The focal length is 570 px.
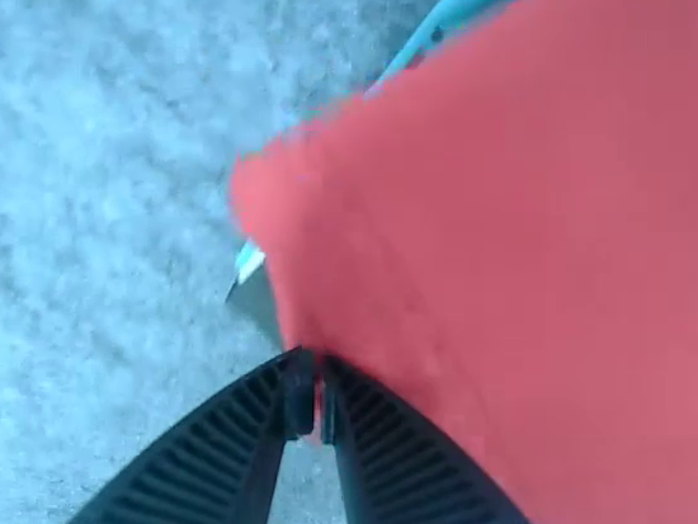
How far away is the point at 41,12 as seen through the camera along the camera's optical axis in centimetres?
15.2

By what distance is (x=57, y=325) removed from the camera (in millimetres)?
204

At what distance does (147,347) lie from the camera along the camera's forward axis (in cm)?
20.6

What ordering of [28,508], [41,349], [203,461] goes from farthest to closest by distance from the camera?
[28,508]
[41,349]
[203,461]

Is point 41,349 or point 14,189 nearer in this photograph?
point 14,189

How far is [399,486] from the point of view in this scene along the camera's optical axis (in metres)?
0.089

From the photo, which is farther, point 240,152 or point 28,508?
point 28,508

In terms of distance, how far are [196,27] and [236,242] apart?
0.209 ft

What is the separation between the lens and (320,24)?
0.487 ft

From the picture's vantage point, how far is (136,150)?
0.557ft

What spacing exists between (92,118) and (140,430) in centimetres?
12.4

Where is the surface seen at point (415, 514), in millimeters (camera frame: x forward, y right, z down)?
(84, 10, 38)

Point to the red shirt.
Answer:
(547,221)

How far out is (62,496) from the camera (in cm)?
24.9

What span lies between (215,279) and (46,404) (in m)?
0.094

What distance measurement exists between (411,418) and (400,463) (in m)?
0.013

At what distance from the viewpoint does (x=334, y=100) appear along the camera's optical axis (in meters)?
0.157

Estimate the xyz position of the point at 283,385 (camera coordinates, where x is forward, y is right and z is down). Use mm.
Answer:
(119, -14, 26)
